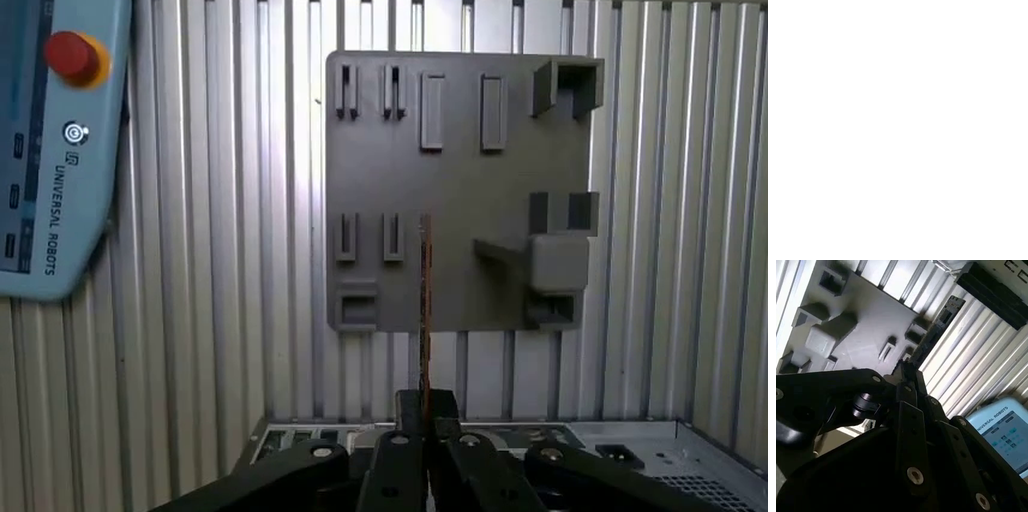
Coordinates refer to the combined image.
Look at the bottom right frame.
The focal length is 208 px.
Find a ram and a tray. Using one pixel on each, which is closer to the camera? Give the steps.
Ram: at (937, 325), depth: about 15.1 cm
Tray: at (867, 318), depth: about 34.2 cm
Compare the depths: 15.1 < 34.2
Closer to the camera: ram
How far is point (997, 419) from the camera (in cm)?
40.3
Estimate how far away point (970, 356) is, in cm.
37.8
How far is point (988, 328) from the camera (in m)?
0.354
